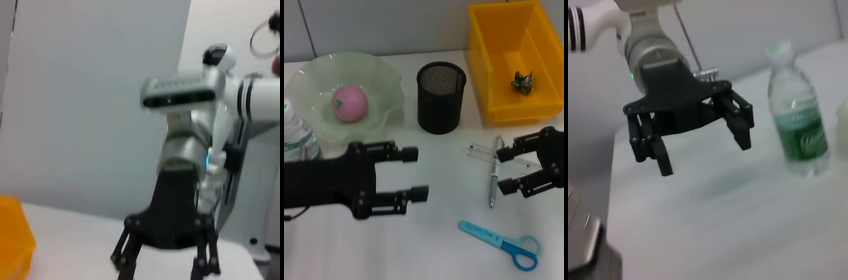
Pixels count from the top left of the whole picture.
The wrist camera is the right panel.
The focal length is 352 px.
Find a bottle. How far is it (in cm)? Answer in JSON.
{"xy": [798, 122], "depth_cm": 42.5}
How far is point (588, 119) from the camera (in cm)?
82.8
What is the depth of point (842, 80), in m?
0.695
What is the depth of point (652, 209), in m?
0.518
